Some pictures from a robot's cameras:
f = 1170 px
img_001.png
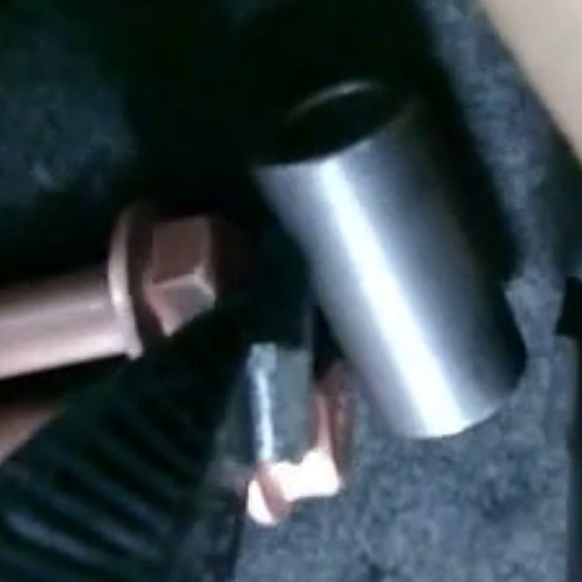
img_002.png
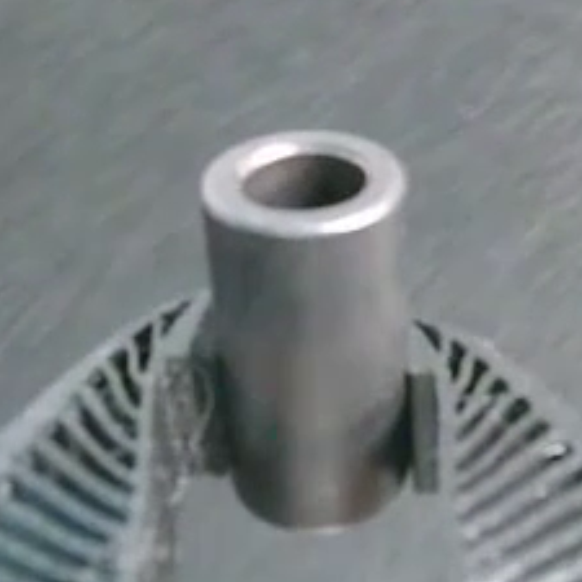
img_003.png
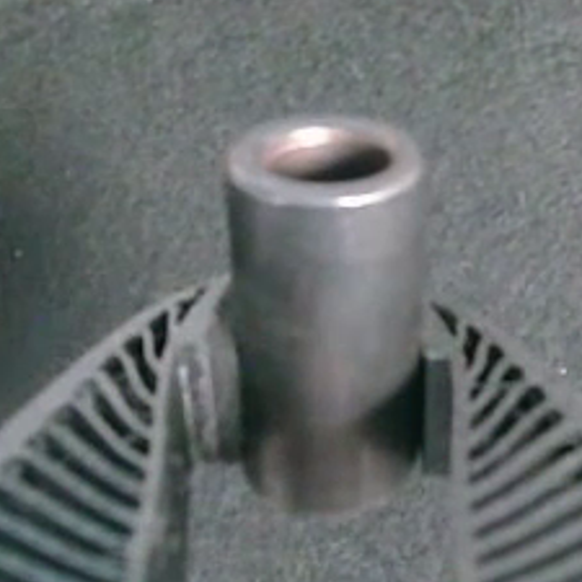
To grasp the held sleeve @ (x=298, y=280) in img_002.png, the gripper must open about 2 cm.
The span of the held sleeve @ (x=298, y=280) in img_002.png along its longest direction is 4 cm.
